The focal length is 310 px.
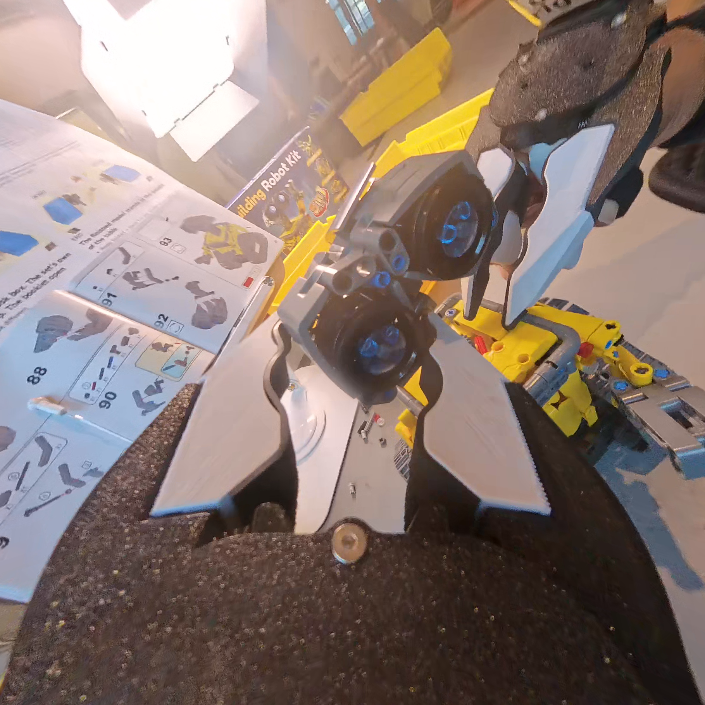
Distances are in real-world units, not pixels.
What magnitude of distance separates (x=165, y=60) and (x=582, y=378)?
2.255 ft

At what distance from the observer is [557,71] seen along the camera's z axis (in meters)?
0.158

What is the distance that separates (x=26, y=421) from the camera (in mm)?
216

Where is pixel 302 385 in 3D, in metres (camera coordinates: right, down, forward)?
(-0.072, 0.047, 0.464)

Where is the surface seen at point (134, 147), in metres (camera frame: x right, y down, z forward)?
(-0.337, -0.320, 0.485)

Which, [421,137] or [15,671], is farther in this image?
[421,137]

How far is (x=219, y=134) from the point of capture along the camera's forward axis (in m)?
0.586

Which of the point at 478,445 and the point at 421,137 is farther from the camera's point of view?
the point at 421,137

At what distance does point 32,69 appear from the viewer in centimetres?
235.9

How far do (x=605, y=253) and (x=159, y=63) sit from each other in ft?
2.160

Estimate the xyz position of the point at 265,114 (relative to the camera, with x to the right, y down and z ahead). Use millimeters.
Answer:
(-168, -466, 603)

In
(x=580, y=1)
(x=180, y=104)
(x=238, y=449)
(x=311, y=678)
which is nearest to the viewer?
(x=311, y=678)

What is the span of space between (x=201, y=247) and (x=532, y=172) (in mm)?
309

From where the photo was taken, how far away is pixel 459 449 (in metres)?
0.073

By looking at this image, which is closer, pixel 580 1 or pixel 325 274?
pixel 325 274

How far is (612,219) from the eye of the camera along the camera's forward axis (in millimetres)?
157

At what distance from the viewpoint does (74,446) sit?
22.2cm

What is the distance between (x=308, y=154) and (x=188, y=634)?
729mm

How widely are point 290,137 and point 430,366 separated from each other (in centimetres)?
69.8

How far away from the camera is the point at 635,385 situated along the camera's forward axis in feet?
0.457

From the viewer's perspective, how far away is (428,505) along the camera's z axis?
6.2cm

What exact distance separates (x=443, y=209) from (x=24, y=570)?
11.41 inches

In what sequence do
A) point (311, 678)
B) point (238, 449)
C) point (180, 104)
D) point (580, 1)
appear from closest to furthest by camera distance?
1. point (311, 678)
2. point (238, 449)
3. point (580, 1)
4. point (180, 104)
